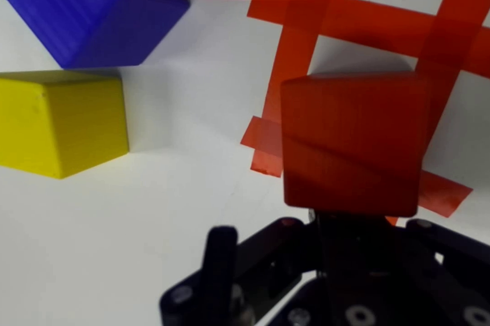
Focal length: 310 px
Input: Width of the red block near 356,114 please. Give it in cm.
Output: Around 4.9 cm, I'd say.
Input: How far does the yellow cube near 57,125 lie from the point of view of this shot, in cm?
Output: It's roughly 15.3 cm from the lens.
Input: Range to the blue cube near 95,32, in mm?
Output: 129 mm, roughly.
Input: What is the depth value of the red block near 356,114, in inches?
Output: It's roughly 4.1 in from the lens.
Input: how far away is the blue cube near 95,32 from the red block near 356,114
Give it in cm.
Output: My estimate is 11.1 cm.
